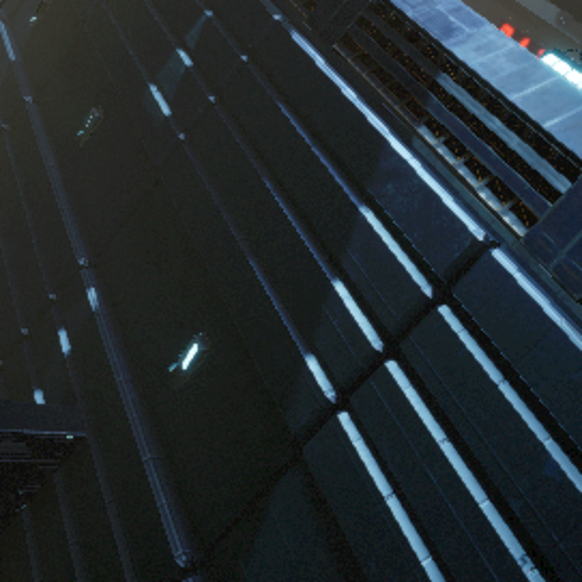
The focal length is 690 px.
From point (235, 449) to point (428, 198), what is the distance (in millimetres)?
4470

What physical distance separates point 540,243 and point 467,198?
121 centimetres

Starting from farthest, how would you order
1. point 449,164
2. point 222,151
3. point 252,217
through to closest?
1. point 222,151
2. point 252,217
3. point 449,164

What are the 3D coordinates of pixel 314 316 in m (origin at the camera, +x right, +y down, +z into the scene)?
(0.36, 0.27, 9.56)

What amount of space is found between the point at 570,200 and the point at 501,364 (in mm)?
2074

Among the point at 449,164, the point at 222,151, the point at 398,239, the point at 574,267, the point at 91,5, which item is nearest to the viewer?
the point at 574,267

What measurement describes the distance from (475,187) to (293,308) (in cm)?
305

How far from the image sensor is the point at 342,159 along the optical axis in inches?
386

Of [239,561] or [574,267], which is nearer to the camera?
[574,267]

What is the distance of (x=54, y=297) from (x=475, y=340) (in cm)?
910

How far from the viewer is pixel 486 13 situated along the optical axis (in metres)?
23.5

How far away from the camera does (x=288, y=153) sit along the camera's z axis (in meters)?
10.6

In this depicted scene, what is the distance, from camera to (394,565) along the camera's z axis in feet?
26.7

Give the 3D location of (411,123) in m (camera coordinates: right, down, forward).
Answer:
(1.76, -2.45, 9.60)

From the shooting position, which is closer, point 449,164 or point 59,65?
point 449,164

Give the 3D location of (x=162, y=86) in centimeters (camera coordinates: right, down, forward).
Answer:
(-250, -405, 1333)

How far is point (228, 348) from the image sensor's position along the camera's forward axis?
1086 cm

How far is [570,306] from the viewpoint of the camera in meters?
7.63

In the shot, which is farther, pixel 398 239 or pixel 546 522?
pixel 398 239

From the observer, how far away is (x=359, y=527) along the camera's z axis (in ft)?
27.9

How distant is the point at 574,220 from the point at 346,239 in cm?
306

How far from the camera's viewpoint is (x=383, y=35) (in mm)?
10599

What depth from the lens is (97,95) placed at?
15326 mm
